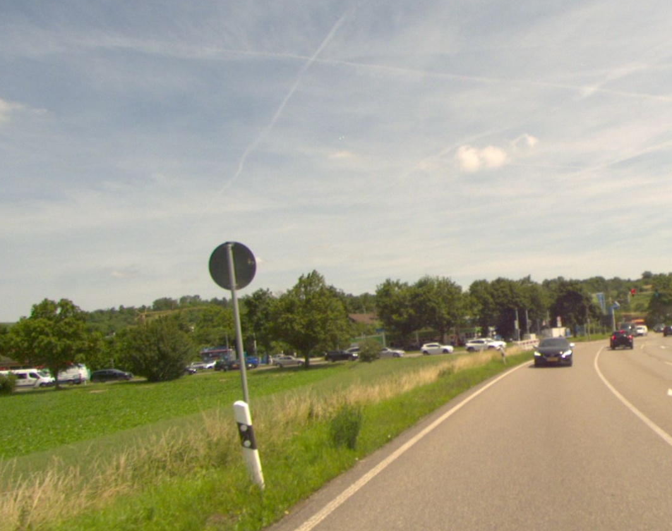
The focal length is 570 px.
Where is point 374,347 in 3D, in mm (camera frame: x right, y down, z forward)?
(4729, 9413, 67665)

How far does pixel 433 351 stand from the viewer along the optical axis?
72.7 meters

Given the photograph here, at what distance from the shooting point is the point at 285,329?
71076 mm

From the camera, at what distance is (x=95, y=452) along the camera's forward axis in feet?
65.7

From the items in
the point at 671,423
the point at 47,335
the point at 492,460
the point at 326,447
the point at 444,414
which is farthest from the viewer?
the point at 47,335

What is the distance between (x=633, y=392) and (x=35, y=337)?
211 feet

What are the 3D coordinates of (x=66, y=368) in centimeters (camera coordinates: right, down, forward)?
(-2531, 1091, 6865)

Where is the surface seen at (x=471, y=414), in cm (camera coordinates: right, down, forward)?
(280, 310, 1167)

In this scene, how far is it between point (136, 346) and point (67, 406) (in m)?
24.9

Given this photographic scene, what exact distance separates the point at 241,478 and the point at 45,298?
67263 mm

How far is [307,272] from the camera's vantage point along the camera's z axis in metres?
71.3

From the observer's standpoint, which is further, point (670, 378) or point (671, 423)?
point (670, 378)

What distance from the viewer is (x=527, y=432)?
892cm

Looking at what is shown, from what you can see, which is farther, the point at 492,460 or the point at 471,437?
the point at 471,437

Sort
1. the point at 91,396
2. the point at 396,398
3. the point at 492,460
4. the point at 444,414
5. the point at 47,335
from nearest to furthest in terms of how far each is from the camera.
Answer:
the point at 492,460 < the point at 444,414 < the point at 396,398 < the point at 91,396 < the point at 47,335

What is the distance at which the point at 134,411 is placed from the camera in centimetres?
3611

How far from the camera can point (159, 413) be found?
33479 mm

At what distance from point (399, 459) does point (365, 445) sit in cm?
74

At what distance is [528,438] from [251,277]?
4.71m

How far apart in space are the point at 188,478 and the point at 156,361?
205 ft

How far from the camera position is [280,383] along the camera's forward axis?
159 ft

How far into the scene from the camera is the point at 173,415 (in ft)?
108

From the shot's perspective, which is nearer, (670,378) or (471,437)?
(471,437)
